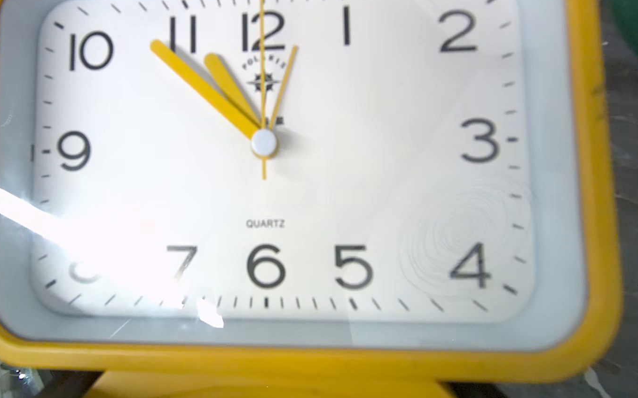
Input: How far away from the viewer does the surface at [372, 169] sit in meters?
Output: Around 0.082 metres.
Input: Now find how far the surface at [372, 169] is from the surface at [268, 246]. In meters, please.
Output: I'd say 0.032 metres.
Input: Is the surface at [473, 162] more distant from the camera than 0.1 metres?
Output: No
